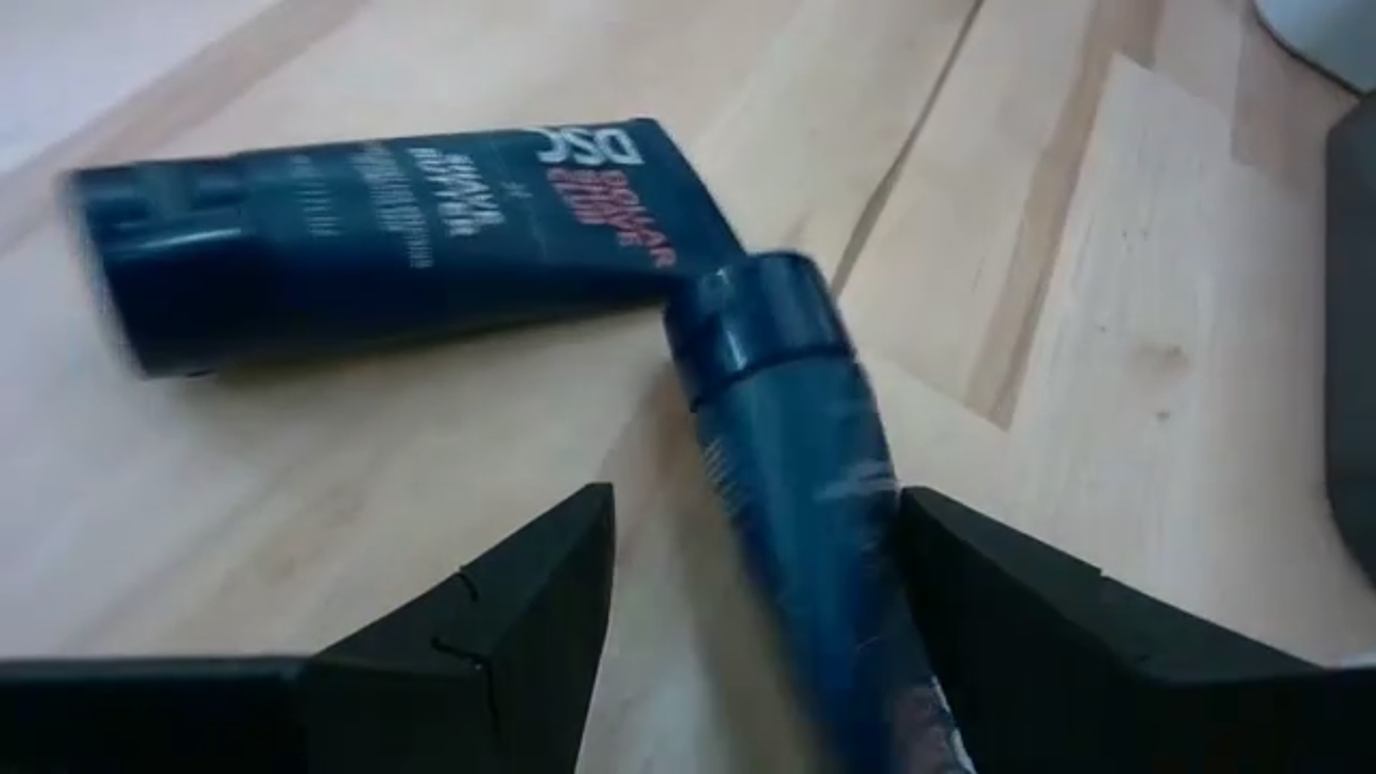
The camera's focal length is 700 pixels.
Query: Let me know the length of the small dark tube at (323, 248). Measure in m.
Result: Approx. 0.099 m.
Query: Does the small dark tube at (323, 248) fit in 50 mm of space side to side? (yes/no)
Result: Yes.
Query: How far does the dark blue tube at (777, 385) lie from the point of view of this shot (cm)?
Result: Approx. 10.1 cm.
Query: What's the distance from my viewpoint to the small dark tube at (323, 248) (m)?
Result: Approx. 0.094 m.
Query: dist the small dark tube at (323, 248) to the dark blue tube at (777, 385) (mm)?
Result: Approx. 65 mm.
